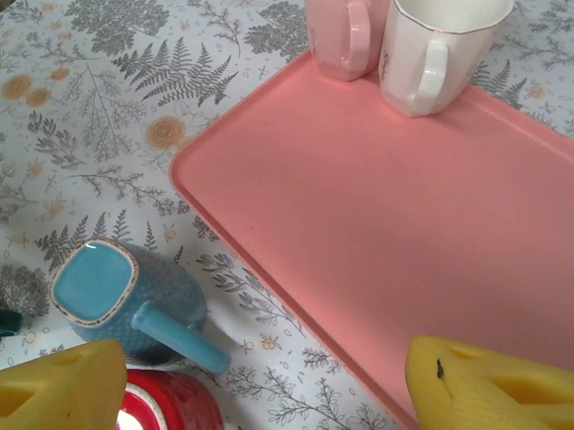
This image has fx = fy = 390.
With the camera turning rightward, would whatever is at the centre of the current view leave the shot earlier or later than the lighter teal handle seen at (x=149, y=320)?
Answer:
later
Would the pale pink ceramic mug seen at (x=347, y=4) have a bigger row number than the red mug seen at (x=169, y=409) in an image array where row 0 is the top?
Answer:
no
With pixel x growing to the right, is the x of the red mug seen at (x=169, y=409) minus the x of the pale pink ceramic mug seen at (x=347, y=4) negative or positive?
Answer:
negative
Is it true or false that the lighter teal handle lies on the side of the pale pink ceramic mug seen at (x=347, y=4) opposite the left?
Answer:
false
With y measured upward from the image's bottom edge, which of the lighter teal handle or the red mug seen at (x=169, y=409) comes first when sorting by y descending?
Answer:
the lighter teal handle
